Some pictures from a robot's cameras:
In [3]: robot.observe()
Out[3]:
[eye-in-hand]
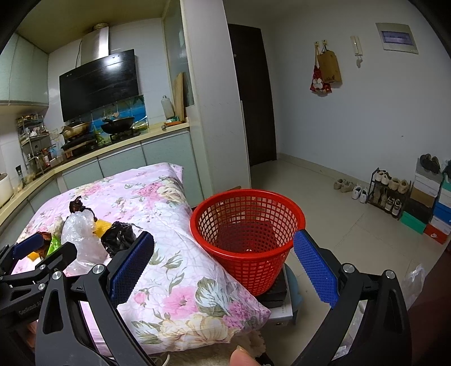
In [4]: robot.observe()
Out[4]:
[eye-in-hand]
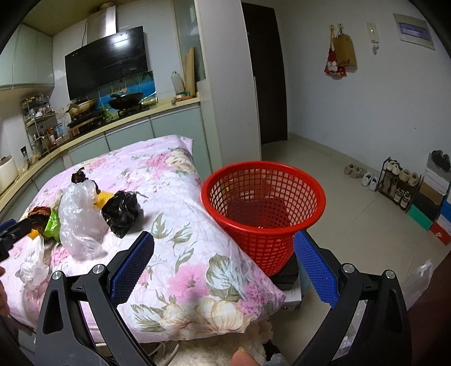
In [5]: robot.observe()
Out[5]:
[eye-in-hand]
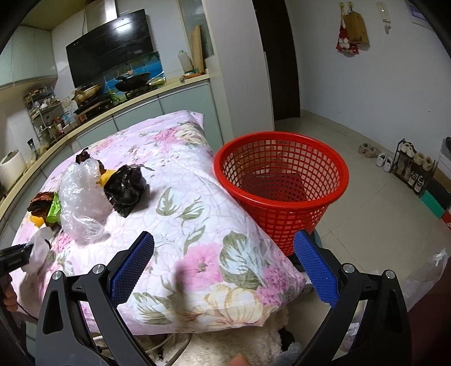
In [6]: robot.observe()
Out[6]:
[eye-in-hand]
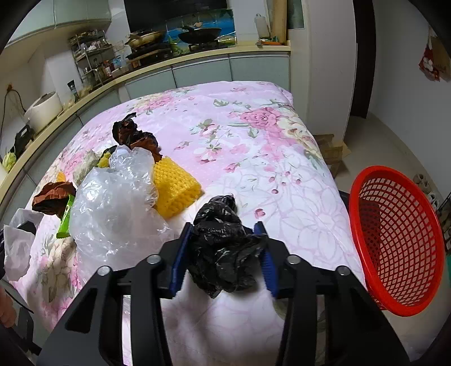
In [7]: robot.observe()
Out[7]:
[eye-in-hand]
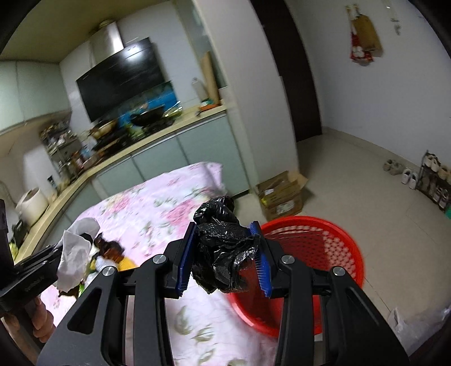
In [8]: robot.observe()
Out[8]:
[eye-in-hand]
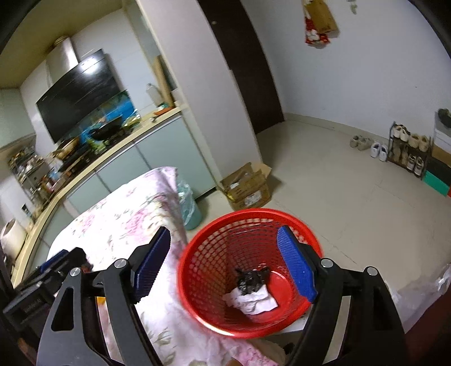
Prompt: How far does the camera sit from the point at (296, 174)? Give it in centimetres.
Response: About 130.2 centimetres.

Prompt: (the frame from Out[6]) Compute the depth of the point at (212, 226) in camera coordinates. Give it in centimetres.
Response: About 10.2 centimetres.

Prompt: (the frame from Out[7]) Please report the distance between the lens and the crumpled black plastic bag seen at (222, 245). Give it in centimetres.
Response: About 9.6 centimetres.

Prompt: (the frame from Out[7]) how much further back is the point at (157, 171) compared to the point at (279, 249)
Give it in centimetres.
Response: About 111.7 centimetres.

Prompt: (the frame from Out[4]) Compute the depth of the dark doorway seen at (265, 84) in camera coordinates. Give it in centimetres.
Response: About 189.8 centimetres.

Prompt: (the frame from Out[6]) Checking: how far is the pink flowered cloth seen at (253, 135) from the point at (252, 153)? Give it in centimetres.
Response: About 3.6 centimetres.

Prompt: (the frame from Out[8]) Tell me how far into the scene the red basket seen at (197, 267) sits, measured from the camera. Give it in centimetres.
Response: About 26.1 centimetres.

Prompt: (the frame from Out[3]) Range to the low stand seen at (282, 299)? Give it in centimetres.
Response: About 34.5 centimetres.

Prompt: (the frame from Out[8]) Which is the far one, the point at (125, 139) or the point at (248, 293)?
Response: The point at (125, 139).

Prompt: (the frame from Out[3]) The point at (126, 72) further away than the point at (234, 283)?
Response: Yes.

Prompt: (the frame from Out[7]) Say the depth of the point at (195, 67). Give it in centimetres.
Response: About 137.8 centimetres.

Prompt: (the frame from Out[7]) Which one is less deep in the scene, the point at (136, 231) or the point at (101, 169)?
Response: The point at (136, 231).

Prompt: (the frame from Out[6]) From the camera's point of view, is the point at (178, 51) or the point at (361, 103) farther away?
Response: The point at (361, 103).

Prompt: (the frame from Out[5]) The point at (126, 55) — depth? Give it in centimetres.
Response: About 104.6 centimetres.

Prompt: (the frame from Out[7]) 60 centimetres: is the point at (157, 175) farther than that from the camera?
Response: Yes.

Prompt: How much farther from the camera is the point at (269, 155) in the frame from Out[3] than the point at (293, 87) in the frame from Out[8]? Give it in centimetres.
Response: 72.6 centimetres.

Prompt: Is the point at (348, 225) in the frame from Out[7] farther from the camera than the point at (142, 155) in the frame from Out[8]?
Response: No.

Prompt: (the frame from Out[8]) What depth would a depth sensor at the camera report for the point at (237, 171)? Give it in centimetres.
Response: About 116.0 centimetres.

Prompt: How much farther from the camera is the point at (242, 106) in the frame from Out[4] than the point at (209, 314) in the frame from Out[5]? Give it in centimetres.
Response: 94.3 centimetres.

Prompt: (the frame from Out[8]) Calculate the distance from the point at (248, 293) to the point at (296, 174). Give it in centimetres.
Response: About 116.9 centimetres.

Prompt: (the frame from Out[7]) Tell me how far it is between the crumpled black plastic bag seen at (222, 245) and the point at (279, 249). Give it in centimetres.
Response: About 3.2 centimetres.

